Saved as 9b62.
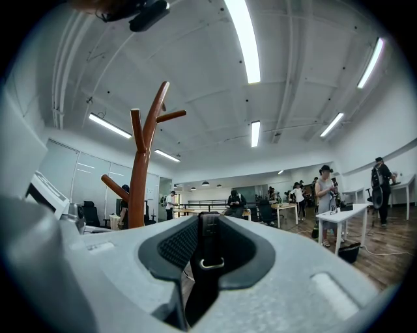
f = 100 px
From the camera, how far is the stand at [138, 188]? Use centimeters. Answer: 17
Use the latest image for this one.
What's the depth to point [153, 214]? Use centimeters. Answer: 361
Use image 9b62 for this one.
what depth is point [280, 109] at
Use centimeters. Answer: 234
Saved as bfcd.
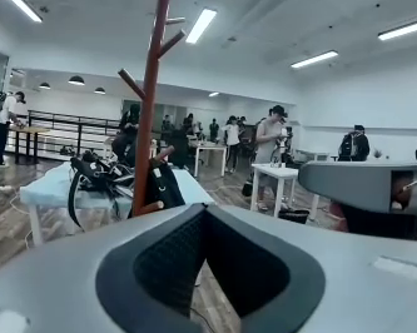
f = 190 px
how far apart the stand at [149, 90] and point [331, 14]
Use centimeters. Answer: 387
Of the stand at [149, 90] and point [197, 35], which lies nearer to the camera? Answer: stand at [149, 90]
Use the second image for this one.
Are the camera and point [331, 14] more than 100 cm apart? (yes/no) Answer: Yes.
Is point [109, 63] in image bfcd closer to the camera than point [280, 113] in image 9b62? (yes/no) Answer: No.
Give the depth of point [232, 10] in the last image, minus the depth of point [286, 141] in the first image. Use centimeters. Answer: -90
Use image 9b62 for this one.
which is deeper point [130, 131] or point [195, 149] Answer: point [195, 149]
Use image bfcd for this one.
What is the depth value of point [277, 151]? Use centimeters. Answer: 275
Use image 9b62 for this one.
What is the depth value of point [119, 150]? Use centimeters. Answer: 276
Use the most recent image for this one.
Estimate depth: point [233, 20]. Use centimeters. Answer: 316
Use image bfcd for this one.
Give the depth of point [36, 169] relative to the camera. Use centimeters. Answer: 310
